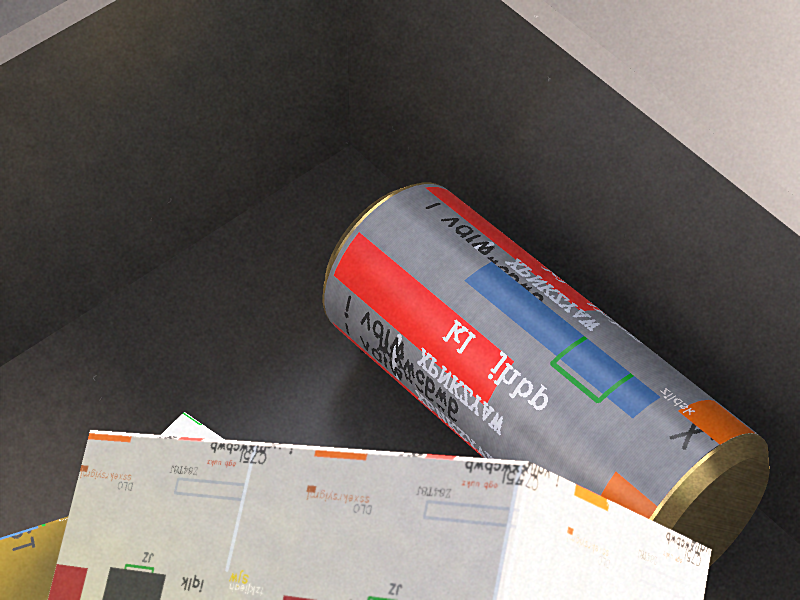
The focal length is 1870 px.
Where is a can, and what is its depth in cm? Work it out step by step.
Position in the image: (537, 367)
Edge pixels: (347, 230), (736, 537)
Apparent size = sqrt((736 - 347)**2 + (537 - 230)**2) = 496 px
Physical size ~ 13.9 cm
Depth = focal length * physical size / apparent size = 1870 * 13.9 / 496 = 52.4 cm
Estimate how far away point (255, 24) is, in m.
0.558
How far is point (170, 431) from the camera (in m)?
0.528
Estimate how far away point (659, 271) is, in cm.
52.1
